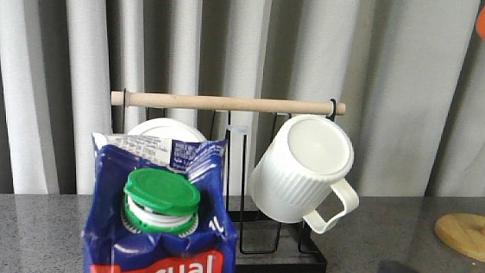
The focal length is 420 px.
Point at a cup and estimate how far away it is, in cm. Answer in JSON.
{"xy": [307, 160], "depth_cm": 39.2}
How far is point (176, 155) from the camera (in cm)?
20.5
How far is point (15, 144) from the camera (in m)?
0.565
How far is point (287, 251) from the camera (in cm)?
49.7
